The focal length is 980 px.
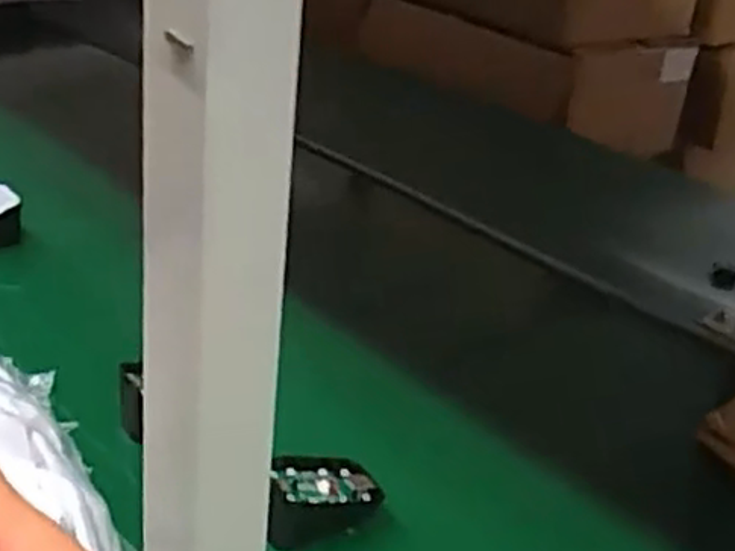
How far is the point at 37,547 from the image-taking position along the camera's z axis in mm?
237

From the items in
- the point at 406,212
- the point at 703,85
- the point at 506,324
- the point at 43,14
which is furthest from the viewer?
the point at 703,85

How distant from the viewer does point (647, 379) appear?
0.819 m

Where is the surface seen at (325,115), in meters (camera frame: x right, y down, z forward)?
(-0.055, -0.210, 1.275)

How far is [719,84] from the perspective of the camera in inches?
73.14

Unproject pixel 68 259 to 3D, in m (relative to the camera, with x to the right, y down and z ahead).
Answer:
(-0.264, -0.015, 0.872)

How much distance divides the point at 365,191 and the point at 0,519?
0.841 meters

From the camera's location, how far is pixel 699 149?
1909 millimetres

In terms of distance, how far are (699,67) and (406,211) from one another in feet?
3.526

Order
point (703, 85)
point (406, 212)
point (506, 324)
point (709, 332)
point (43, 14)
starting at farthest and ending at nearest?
1. point (703, 85)
2. point (43, 14)
3. point (406, 212)
4. point (506, 324)
5. point (709, 332)

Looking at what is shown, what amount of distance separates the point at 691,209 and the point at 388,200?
0.339m

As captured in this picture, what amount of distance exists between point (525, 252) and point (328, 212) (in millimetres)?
222

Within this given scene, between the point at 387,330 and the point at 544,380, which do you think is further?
the point at 387,330

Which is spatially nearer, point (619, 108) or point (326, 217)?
point (326, 217)

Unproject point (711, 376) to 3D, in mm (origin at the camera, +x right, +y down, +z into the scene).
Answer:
(280, 81, 794)

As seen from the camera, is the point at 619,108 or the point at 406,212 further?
the point at 619,108

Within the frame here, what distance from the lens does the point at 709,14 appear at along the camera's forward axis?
1778mm

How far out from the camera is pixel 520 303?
2.974 feet

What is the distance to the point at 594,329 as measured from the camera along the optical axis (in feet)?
2.833

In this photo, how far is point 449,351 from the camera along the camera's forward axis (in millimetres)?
923

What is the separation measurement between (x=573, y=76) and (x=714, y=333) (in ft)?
2.804

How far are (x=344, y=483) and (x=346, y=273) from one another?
0.458 meters

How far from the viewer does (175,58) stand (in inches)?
12.35
